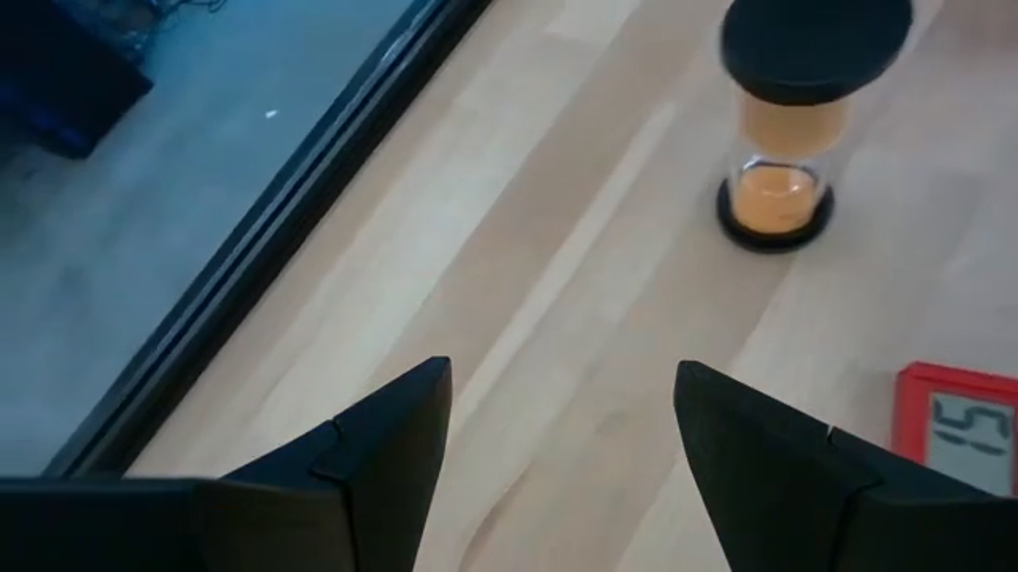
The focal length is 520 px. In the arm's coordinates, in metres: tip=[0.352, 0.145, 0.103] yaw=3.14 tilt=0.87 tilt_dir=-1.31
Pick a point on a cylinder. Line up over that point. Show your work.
Cylinder: pixel (789, 129)
Spot straight below the gripper: (623, 463)
Offset right in the image ≈ 0.068 m
Offset up in the image ≈ 0.081 m
Image right, in the arm's axes = (cos(yaw), sin(yaw)) = (cos(3.14), sin(3.14)) = (-1.000, 0.002)
Image up, in the arm's axes = (-sin(yaw), cos(yaw)) = (-0.002, -1.000)
Move = offset right · image right + offset up · image up = 0.068 · (-1.000, 0.002) + 0.081 · (-0.002, -1.000) = (-0.068, -0.081) m
Target = tip + move = (0.352, 0.145) + (-0.068, -0.081) = (0.284, 0.064) m
Length of the move = √((-0.068)² + (-0.081)²) = 0.106 m
Lined up before moving (within 0.02 m)? 0.106 ≥ 0.02, so no
